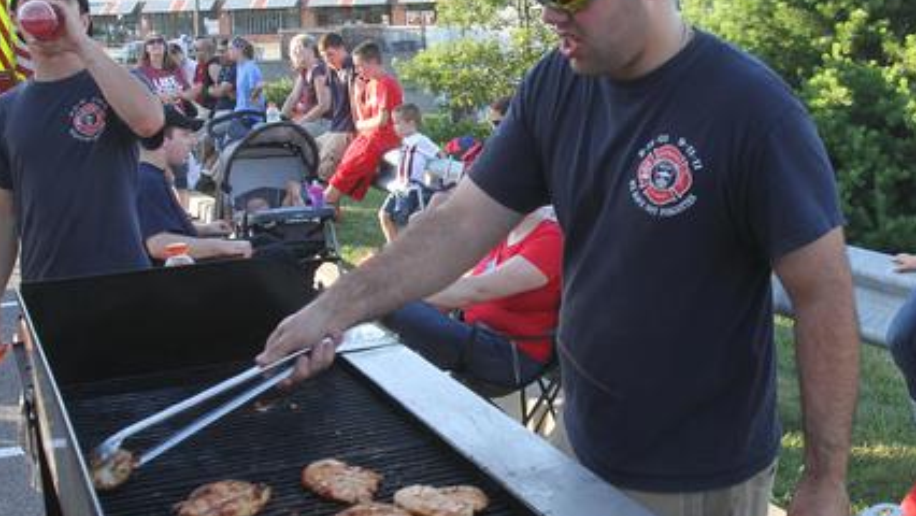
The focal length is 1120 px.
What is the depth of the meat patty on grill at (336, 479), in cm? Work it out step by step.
Endpoints: (302, 470), (378, 493)
Actual size ≈ 16.6 cm
Size in pixels = √((378 - 302)² + (493 - 470)²) = 79 px
Distance = focal length × actual size / size in pixels = 1120 × 16.6 / 79 = 235.3 cm
